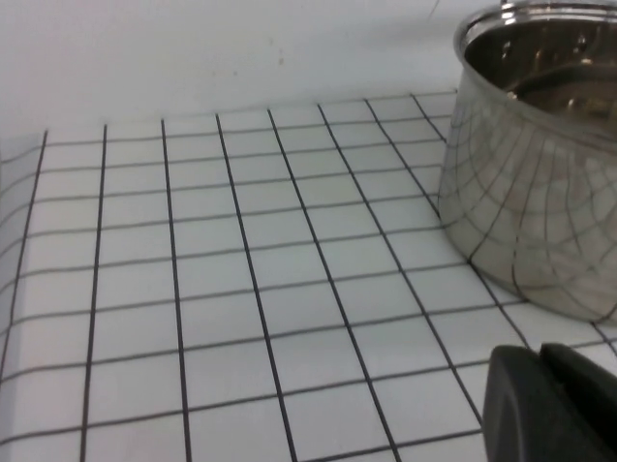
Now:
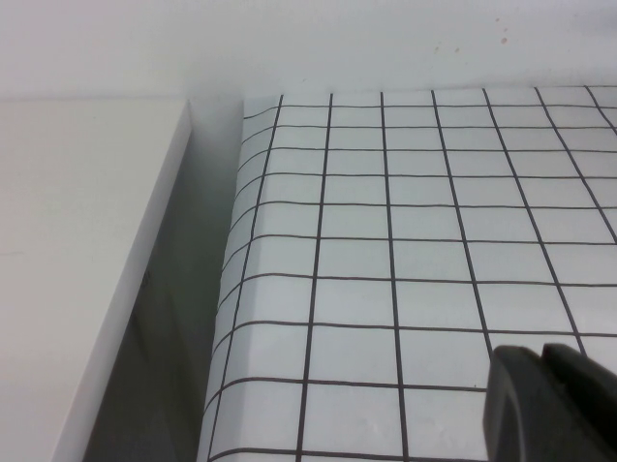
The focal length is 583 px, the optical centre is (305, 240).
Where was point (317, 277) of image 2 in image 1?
[91, 363]
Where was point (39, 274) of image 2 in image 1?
out of view
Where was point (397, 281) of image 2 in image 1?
[185, 351]
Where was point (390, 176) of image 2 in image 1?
[175, 222]
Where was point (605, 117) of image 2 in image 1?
[385, 132]
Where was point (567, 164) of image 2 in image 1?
[351, 188]
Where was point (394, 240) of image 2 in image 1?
[181, 301]
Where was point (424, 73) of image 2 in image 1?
[205, 97]
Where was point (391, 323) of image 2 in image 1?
[180, 407]
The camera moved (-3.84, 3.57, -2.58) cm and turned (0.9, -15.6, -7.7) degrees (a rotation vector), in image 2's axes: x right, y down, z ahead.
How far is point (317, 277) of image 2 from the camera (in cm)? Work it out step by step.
Same point in image 1: (91, 363)
Lens distortion: small
Without the rotation = (91, 363) rotated by (-0.9, 15.6, 7.7) degrees = (244, 347)
Parallax in x = 244 - 317 = -73 px
Pixels from centre = 244 - 305 = -61 px
Depth = (focal length * move right - pixels from centre * move ahead) / parallax = (583 * (-3.84) - (-61) * (-2.58)) / (-73) = (-2238.72 - 157.38) / (-73) = -2396.1 / (-73) = 32.8 cm
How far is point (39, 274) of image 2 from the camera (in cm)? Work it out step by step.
Same point in image 1: out of view, so can't triangulate
Estimated depth ≈ 36.1 cm
